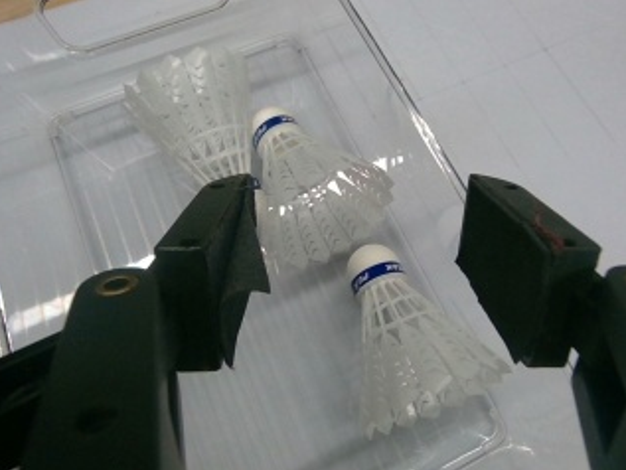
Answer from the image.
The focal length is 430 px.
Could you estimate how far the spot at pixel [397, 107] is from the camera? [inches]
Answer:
It's about 9.7 inches away.
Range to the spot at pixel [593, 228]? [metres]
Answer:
0.223 metres or so.
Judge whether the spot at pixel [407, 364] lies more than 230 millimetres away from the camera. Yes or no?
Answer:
No.
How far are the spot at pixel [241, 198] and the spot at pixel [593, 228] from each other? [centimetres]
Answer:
That's roughly 20.7 centimetres.
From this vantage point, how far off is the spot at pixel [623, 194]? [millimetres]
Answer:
Looks like 228 millimetres.
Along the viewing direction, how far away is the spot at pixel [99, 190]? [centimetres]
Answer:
About 23.5 centimetres from the camera.
